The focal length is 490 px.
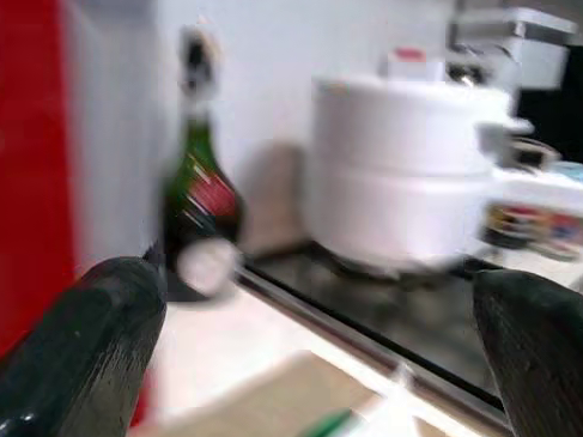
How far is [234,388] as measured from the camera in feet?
1.150

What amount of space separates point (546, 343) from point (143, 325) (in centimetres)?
6.5

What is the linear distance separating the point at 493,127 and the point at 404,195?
0.099 meters

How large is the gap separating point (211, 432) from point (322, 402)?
0.274 ft

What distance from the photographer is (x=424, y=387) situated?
368 millimetres

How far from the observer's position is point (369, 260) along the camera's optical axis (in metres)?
0.449

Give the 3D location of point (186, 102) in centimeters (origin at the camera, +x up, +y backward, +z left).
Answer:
(9.8, -41.6, 9.0)

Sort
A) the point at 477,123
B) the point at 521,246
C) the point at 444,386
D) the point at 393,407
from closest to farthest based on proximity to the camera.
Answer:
1. the point at 393,407
2. the point at 444,386
3. the point at 477,123
4. the point at 521,246

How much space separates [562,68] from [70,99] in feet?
3.290

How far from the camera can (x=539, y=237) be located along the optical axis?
67.1 cm

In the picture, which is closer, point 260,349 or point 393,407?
point 393,407

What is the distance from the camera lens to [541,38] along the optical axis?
869 mm

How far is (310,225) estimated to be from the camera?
0.515 metres

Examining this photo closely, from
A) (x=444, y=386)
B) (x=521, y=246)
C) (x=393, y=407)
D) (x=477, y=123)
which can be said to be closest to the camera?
(x=393, y=407)

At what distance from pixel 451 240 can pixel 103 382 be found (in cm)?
42.8

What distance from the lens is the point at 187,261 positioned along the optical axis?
430 mm

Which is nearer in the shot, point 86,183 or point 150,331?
point 150,331

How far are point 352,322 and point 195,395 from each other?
0.158 meters

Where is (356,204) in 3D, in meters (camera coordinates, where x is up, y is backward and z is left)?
(0.013, -0.452, -0.059)

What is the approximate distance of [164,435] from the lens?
296mm

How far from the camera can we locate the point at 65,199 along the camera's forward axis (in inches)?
8.47

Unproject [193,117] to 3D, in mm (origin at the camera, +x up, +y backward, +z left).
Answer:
(86, -419, 84)
